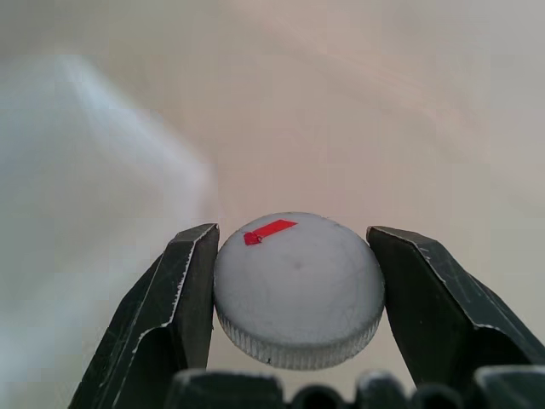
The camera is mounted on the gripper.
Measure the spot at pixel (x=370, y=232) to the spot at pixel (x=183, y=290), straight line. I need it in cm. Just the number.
5.9
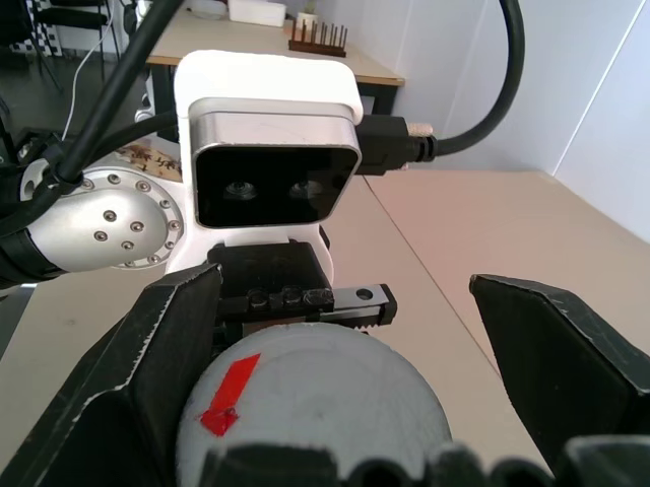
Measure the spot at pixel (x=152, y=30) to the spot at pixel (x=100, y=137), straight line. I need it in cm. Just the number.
3.3
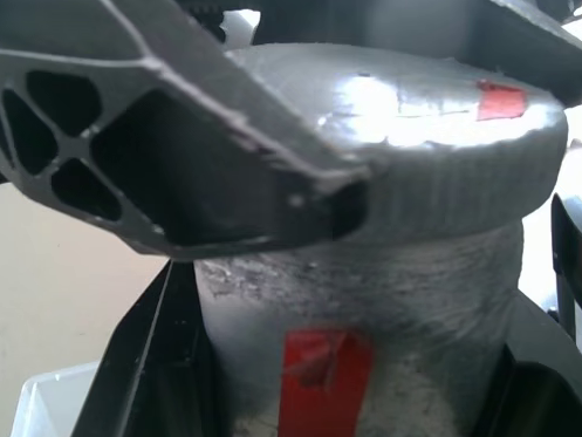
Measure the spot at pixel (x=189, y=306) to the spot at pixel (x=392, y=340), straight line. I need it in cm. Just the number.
2.9
